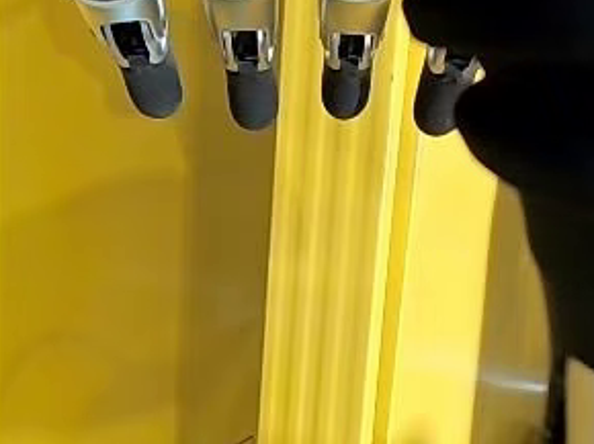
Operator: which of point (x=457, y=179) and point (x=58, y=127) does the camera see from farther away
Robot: point (x=58, y=127)
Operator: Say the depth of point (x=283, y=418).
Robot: 21.9 cm
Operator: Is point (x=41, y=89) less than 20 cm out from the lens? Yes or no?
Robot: no
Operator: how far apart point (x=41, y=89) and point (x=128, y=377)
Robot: 28.0 cm
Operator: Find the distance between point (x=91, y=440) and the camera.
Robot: 58.0 cm
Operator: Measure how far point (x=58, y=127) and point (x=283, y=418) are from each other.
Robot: 38.9 cm
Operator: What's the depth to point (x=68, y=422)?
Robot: 55.7 cm
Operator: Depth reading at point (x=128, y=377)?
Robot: 61.5 cm
